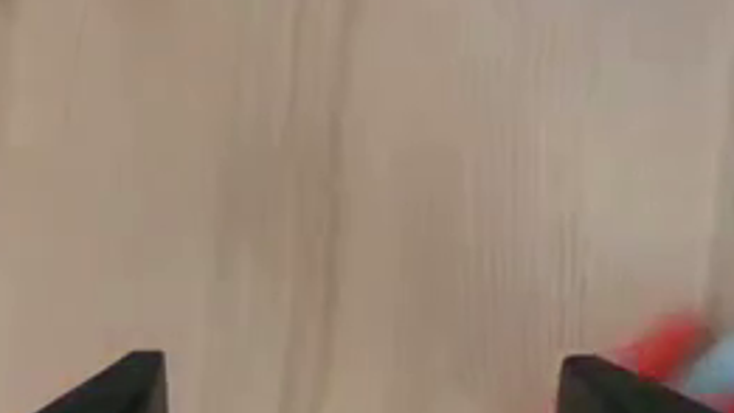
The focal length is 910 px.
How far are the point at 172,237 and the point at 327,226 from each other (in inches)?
1.17

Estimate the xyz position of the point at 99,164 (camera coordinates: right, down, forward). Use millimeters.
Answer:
(-52, -8, 174)

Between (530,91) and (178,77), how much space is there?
0.066 meters

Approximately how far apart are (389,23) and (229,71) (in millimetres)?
31

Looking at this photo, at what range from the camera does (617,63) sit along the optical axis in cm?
17.0

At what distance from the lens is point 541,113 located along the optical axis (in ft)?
0.559

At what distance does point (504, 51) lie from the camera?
171 mm

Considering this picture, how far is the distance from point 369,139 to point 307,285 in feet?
0.097

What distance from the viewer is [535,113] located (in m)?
0.170

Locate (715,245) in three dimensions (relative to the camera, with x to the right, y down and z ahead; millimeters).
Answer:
(61, 7, 168)

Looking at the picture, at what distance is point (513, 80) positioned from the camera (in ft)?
0.560

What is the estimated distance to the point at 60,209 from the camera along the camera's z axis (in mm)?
174

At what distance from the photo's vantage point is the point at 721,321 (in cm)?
16.7

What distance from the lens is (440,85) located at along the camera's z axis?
0.562 ft
